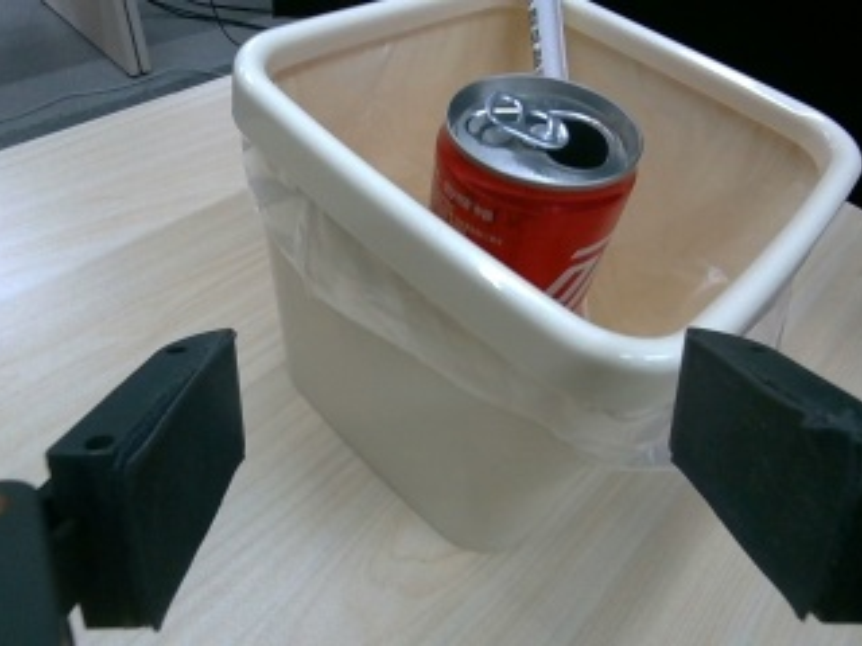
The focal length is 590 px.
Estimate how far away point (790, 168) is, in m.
0.21
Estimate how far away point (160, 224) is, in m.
0.34
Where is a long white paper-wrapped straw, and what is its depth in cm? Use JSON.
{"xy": [548, 33], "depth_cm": 23.3}
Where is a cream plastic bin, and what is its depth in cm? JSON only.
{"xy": [488, 394], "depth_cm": 15.3}
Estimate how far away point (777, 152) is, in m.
0.21
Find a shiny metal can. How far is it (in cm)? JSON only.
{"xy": [540, 144], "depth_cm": 15.9}
